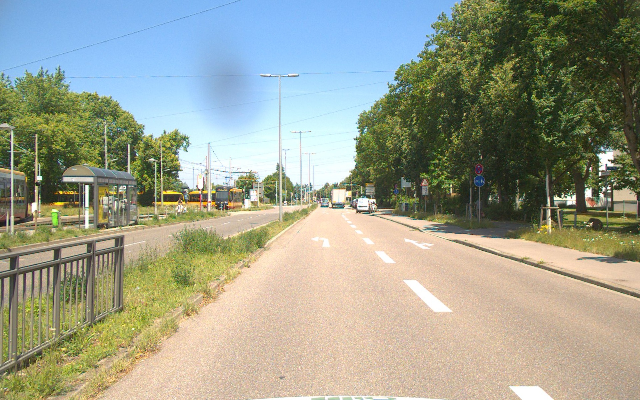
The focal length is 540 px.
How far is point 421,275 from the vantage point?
11136 mm

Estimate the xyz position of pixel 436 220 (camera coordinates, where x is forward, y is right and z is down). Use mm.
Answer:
(37710, 7810, 1574)

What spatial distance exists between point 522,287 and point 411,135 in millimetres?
51532

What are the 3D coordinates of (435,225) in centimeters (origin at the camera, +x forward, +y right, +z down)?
(3232, 661, 162)

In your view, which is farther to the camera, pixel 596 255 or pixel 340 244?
pixel 340 244

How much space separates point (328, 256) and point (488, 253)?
5.30 meters

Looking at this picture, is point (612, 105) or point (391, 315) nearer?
point (391, 315)

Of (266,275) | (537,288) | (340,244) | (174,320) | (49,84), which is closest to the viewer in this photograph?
(174,320)

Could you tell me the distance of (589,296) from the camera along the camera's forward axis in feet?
29.4

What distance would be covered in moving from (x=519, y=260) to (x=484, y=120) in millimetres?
22238

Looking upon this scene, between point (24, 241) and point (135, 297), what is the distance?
1432 centimetres

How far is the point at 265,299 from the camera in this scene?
27.3 feet

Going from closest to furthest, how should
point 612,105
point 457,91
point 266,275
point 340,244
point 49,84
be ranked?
point 266,275 → point 340,244 → point 612,105 → point 457,91 → point 49,84

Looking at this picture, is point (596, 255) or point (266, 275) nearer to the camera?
point (266, 275)

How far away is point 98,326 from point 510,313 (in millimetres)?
5233

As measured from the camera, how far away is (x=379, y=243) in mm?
19858

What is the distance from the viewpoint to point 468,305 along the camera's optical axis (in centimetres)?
790

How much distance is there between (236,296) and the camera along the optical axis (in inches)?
338

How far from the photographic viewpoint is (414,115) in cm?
5745

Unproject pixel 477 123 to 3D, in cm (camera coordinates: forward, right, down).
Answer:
(3541, 1001, -456)

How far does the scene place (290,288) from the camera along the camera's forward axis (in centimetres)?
934

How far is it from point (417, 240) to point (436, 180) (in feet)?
63.0

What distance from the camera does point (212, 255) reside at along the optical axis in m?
13.3
